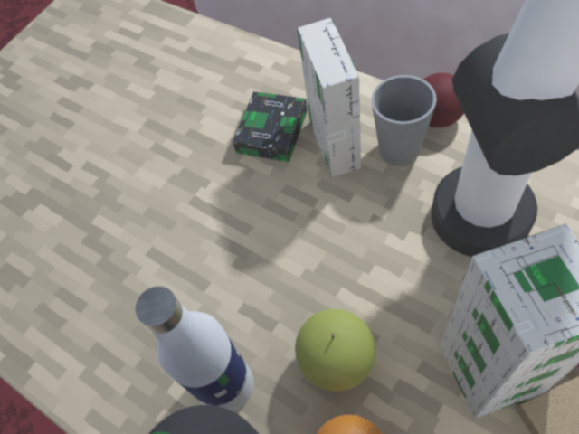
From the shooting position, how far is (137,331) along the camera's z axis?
63.7cm

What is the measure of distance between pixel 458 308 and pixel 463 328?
0.019 metres

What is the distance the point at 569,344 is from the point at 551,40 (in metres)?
0.207

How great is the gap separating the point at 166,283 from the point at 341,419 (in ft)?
0.867

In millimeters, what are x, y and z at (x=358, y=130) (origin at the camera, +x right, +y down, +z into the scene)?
(78, -98, 645)

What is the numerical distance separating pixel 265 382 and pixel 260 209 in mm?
212

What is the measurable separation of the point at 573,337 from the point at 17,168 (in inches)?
28.06

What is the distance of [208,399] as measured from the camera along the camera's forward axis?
52.1cm

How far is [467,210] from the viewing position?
1.981ft

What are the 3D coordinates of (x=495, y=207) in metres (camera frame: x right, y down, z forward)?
(0.205, -0.009, 0.577)

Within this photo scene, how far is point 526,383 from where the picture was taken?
0.469 metres

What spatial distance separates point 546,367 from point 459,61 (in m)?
0.692

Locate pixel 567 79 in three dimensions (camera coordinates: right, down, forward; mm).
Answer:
(202, -101, 424)

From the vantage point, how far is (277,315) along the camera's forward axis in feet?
2.059

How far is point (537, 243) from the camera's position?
403 mm

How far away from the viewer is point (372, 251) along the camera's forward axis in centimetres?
65.2

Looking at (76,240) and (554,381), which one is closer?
(554,381)

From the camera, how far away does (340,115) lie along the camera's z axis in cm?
61.3

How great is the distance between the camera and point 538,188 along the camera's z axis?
667mm
